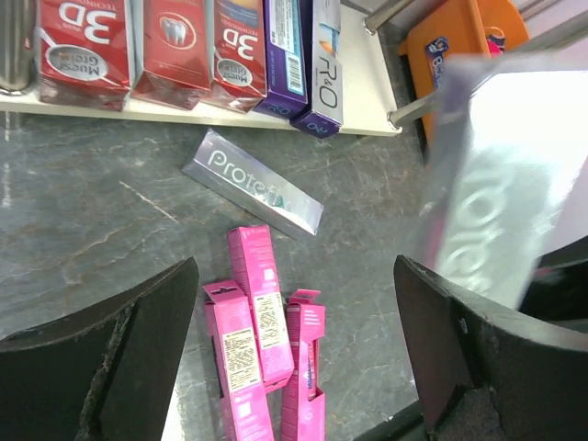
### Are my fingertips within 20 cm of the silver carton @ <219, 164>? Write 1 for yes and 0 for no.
0

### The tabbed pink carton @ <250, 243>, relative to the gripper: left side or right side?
Left.

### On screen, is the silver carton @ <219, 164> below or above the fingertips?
Above.

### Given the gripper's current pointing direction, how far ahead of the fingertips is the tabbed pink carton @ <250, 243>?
Approx. 14.6 cm.

